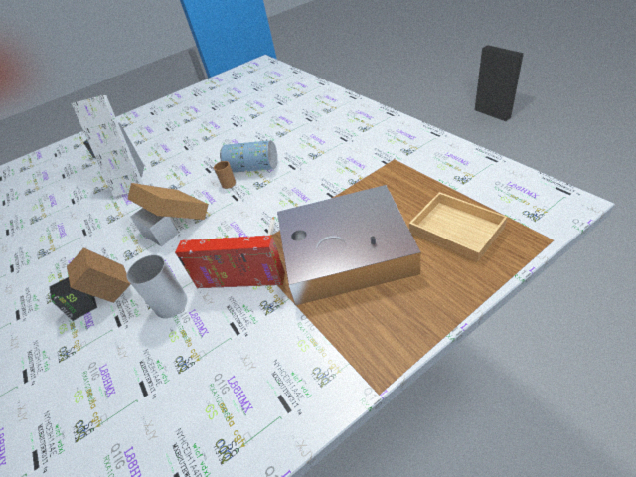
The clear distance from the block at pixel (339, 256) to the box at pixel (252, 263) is 0.9 centimeters.
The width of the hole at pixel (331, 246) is 4.9 centimeters.
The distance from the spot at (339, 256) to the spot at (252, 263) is 14.1 centimeters.
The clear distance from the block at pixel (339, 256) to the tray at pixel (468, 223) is 1.6 centimeters.
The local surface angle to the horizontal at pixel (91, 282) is 90°.
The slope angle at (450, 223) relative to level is 0°.
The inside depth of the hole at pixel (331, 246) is 0.4 centimeters.
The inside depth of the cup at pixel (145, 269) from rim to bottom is 9.0 centimeters.
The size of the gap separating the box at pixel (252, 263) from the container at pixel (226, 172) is 26.0 centimeters.
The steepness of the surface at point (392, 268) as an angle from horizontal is 90°.
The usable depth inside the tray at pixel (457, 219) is 2.2 centimeters.
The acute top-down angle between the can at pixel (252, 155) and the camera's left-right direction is 6°.
